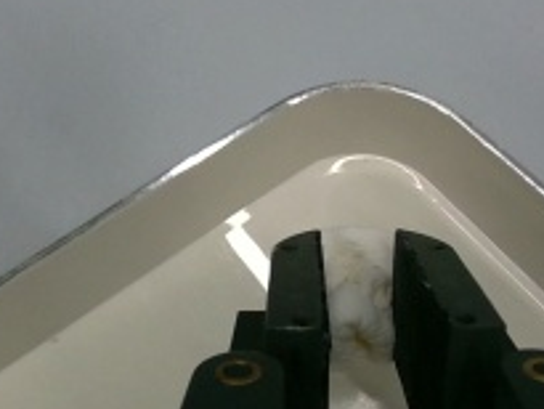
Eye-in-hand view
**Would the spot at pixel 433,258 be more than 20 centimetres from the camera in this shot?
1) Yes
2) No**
2

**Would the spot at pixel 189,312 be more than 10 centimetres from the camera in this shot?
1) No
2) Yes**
2

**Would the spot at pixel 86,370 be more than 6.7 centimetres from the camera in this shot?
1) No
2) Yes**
2

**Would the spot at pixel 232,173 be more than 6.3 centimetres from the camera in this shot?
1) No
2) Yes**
2

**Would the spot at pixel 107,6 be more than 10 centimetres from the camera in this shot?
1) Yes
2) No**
1

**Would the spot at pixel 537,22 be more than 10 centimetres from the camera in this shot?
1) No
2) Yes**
2

